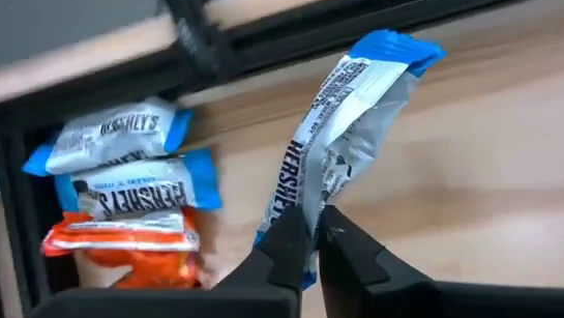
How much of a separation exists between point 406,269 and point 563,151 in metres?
0.13

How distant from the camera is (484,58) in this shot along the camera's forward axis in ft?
0.51

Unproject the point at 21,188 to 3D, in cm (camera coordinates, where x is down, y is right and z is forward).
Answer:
(1.6, -14.0, 17.7)

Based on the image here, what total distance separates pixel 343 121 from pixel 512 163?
107 mm

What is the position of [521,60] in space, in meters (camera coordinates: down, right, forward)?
(-0.045, 0.109, 0.153)

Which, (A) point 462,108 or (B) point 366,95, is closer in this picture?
(B) point 366,95

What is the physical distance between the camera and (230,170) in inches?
6.86

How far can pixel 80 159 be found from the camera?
0.548ft

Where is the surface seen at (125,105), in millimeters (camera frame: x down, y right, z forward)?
(-27, -78, 167)

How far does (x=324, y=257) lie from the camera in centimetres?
8.4

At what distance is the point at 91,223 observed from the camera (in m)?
0.17

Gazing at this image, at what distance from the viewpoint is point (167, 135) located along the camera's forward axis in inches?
6.47

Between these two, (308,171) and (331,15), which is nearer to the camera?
(308,171)

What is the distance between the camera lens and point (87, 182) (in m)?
0.17

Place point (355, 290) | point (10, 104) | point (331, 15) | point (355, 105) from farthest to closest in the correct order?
point (10, 104), point (331, 15), point (355, 105), point (355, 290)

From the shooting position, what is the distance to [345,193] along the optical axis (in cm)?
16.4

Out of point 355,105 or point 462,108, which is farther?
point 462,108

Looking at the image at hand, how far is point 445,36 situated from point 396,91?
84 mm

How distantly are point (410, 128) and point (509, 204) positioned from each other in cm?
5.6

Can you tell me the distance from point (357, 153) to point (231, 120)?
0.09 meters

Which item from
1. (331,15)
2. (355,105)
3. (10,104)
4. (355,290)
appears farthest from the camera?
(10,104)

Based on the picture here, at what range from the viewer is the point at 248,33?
15.3 cm

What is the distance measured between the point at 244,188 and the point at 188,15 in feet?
0.28
